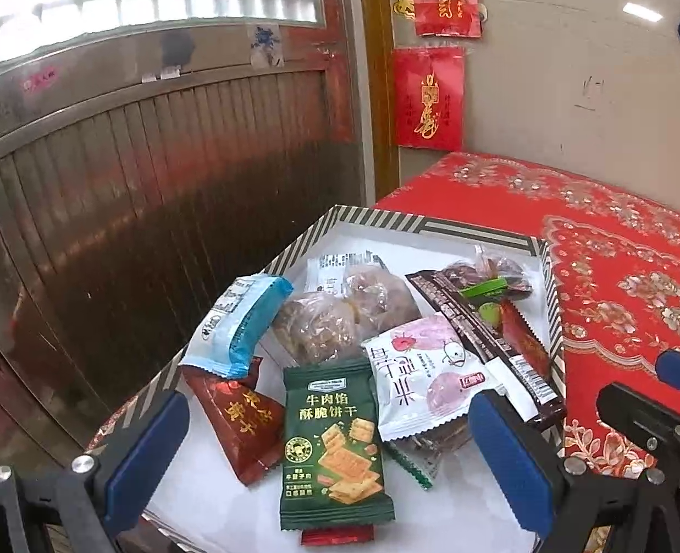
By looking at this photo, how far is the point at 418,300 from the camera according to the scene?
0.271 meters

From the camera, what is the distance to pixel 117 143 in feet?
1.056

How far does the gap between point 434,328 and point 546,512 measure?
0.447 ft

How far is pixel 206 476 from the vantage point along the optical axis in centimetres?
15.3

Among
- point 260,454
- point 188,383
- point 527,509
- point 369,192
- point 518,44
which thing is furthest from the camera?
point 369,192

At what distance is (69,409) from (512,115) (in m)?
0.969

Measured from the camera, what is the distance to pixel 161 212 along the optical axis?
405 mm

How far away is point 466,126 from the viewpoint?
2.281ft

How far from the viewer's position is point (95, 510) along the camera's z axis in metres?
0.042

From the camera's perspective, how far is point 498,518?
12.3cm

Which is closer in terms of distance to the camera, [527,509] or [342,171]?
[527,509]

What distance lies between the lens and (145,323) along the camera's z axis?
0.418m

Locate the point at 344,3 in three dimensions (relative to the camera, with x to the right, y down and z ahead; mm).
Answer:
(17, -604, 566)

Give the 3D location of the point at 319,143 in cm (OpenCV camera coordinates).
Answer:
(-4.1, -27.1, 65.3)

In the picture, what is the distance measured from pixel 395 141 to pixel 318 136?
245 millimetres

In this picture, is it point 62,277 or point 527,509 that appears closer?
point 527,509

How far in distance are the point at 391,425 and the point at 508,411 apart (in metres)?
0.070

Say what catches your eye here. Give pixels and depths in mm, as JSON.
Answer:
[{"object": "red wall hangings", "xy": [429, 97], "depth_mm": 695}, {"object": "green cracker packet", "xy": [333, 444], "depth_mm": 150}, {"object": "white-and-pink packet", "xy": [421, 378], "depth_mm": 156}]
